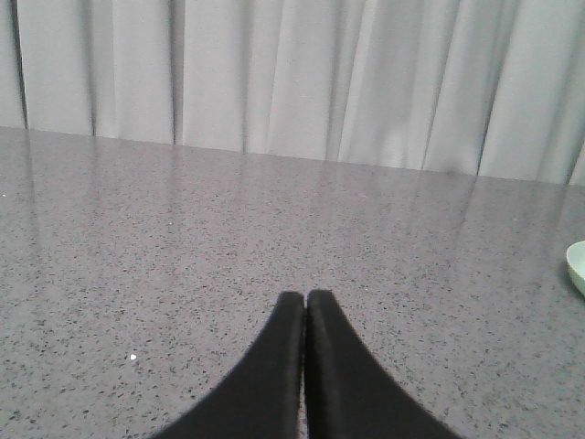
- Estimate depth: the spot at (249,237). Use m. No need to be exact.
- 0.45 meters
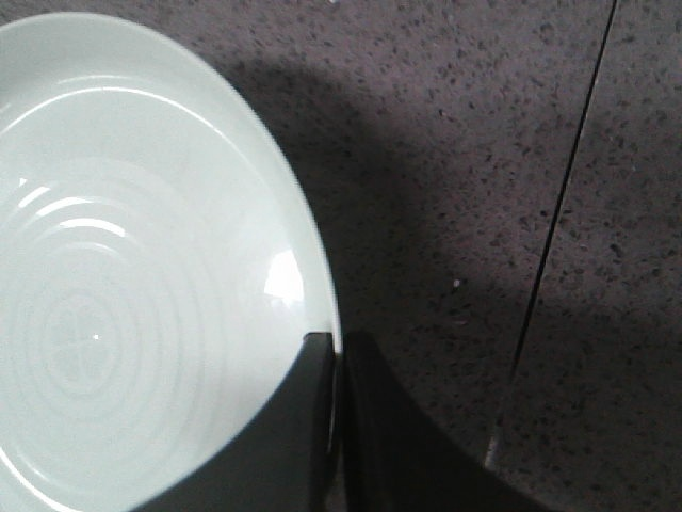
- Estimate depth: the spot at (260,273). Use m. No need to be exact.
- 0.14 meters
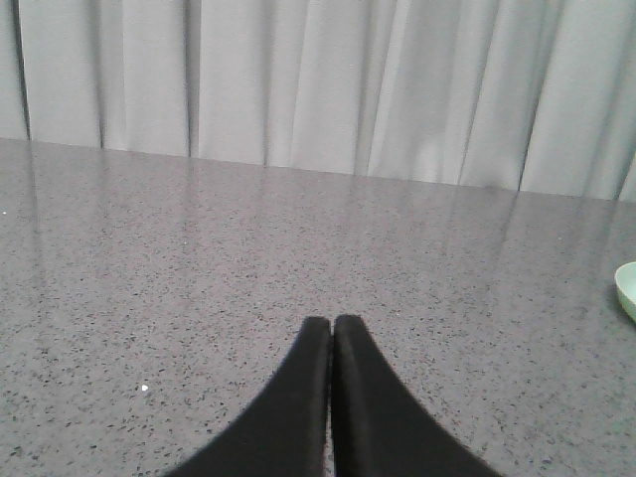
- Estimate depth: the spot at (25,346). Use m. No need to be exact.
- 0.30 meters
